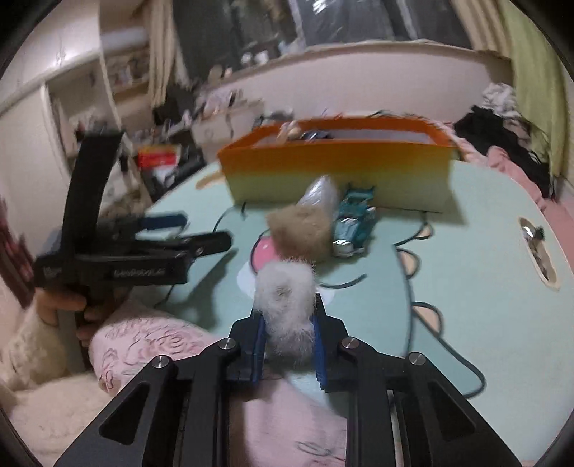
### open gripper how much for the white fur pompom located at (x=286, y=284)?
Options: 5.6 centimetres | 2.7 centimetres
2.7 centimetres

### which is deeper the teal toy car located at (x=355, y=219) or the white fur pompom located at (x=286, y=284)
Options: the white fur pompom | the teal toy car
the teal toy car

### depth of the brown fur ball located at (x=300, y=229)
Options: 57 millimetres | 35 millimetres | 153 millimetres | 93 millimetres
153 millimetres

